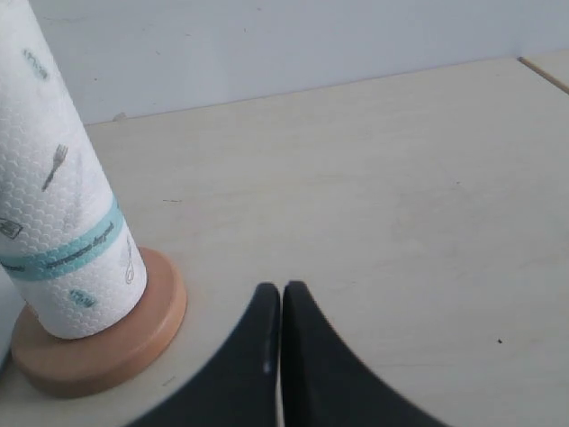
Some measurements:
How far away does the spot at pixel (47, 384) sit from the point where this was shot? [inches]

Close to 11.7 in.

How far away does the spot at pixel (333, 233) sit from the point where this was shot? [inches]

Close to 15.5 in.

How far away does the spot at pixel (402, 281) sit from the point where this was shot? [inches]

Close to 13.3 in.

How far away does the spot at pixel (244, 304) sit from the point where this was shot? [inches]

Close to 13.6 in.

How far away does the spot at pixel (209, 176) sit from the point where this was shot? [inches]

Close to 20.0 in.

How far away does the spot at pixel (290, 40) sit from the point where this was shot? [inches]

Close to 24.5 in.

